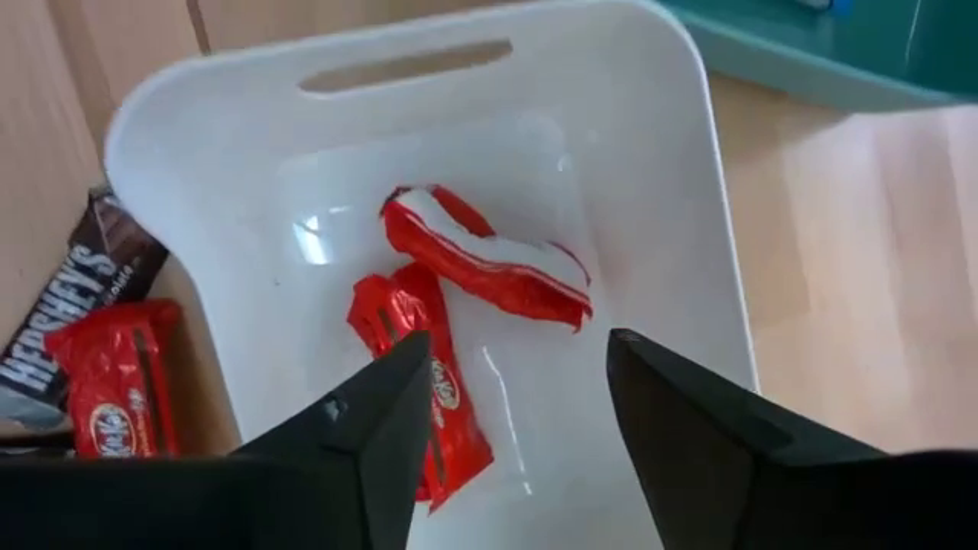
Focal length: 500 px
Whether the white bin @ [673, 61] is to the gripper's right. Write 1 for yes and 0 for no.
1
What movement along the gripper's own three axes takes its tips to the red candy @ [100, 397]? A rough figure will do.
Left by 13 centimetres, then down by 4 centimetres, then forward by 4 centimetres.
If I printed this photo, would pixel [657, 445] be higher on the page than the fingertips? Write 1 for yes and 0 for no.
0.
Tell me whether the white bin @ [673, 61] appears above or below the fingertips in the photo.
Above.
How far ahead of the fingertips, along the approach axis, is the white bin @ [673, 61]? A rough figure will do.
4 centimetres.
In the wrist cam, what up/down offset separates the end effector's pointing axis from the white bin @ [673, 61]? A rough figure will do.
Up by 6 centimetres.
